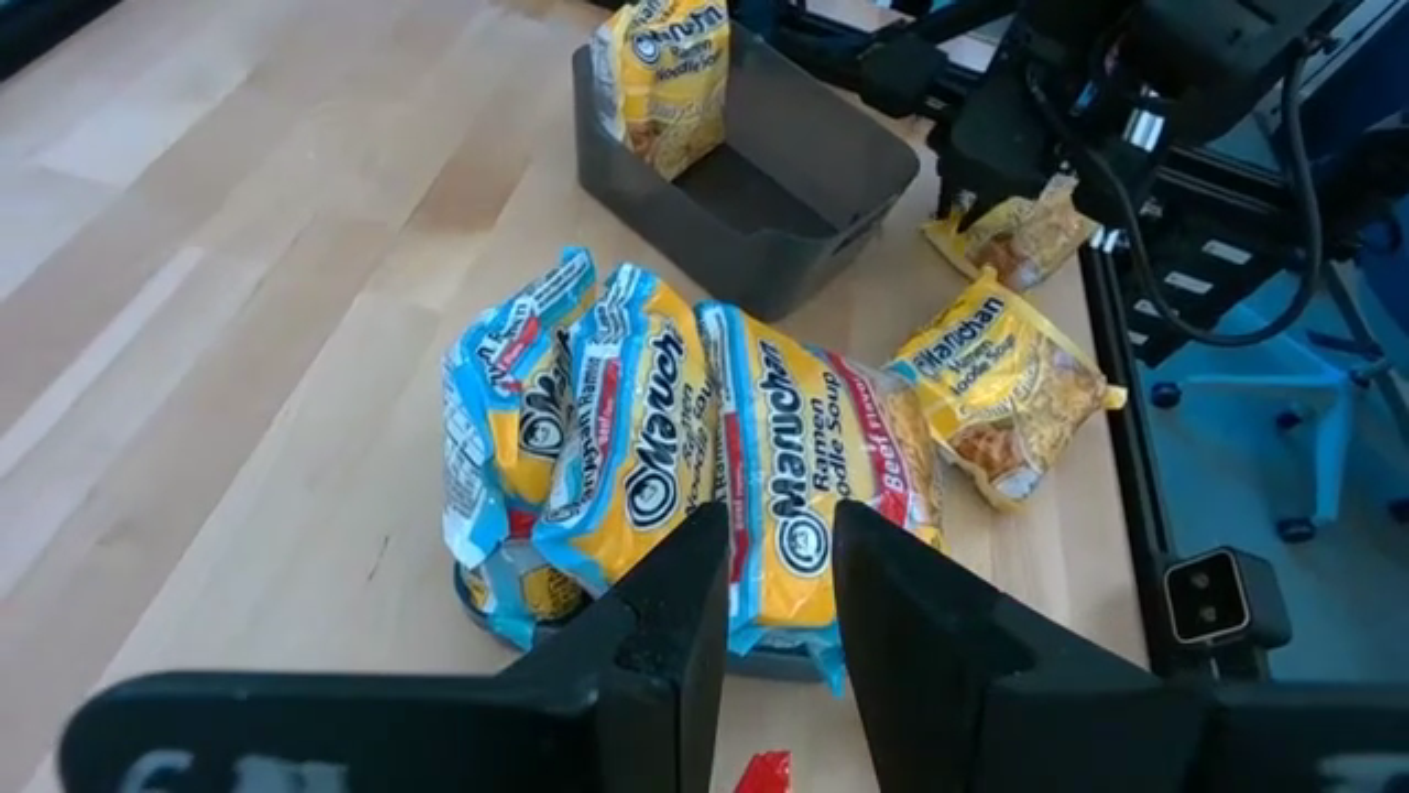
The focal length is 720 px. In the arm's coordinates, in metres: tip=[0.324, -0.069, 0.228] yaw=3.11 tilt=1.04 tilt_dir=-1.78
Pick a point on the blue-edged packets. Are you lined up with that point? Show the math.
Blue-edged packets: at (641, 430)
Spot straight below the gripper: below the picture
Gap right in the picture ≈ -0.008 m
Gap up in the picture ≈ 0.080 m
Picture right, in the arm's axes = (cos(yaw), sin(yaw)) = (cos(3.11), sin(3.11)) = (-1.000, 0.032)
Picture up, in the arm's axes = (-sin(yaw), cos(yaw)) = (-0.032, -1.000)
Move = gap right × picture right + gap up × picture up = -0.008 × (-1.000, 0.032) + 0.080 × (-0.032, -1.000) = (0.005, -0.080) m
Goal = tip + move = (0.324, -0.069) + (0.005, -0.080) = (0.329, -0.149) m
Length of the move = √(0.005² + (-0.080)²) = 0.080 m
Lined up (within 0.02 m)? 0.080 ≥ 0.02, so no
